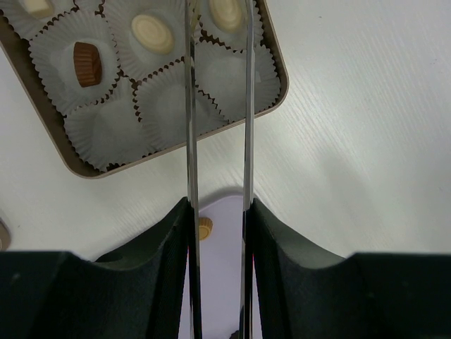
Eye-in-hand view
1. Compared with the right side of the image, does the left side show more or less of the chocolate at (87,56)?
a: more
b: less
a: more
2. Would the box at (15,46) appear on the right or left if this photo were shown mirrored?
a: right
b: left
a: right
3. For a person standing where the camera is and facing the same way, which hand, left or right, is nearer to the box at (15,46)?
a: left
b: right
a: left
